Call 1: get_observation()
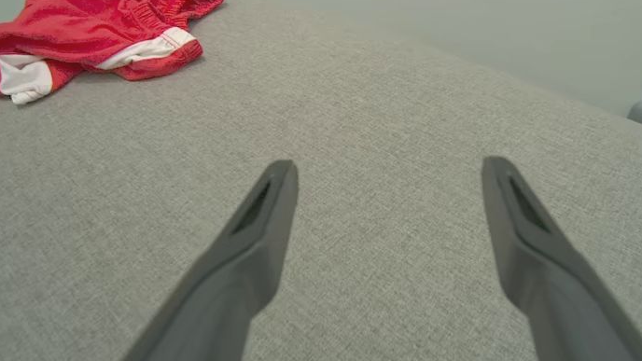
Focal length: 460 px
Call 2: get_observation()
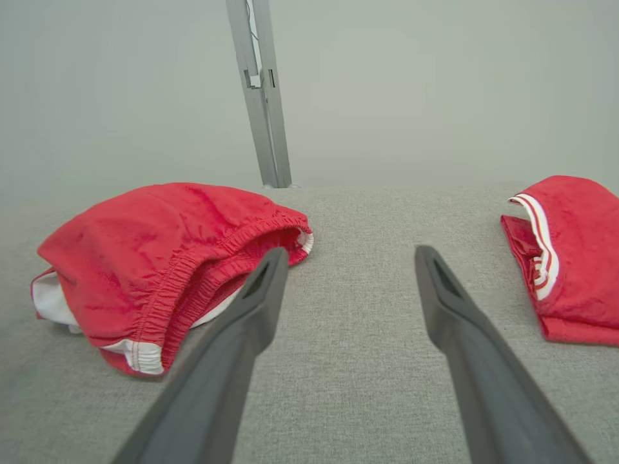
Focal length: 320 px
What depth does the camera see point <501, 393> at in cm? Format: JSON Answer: {"estimate_cm": 5.9}
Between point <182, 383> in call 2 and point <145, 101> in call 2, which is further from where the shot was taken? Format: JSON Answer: {"estimate": "point <145, 101> in call 2"}
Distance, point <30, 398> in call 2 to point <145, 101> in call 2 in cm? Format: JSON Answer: {"estimate_cm": 66.7}
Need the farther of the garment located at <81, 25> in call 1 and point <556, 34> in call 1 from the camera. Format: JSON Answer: {"estimate": "point <556, 34> in call 1"}
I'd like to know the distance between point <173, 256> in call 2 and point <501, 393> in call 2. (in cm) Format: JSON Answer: {"estimate_cm": 24.4}
